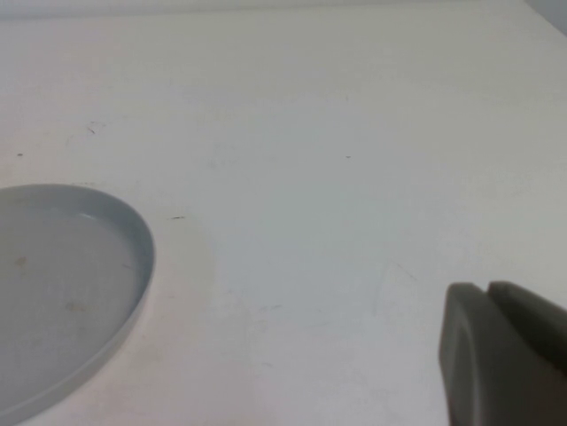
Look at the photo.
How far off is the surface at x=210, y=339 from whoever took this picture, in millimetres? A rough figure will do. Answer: 295
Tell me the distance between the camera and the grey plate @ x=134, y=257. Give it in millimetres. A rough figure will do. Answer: 336
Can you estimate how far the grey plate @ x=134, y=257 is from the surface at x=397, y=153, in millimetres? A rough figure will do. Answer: 225
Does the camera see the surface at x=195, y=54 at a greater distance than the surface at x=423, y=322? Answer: yep
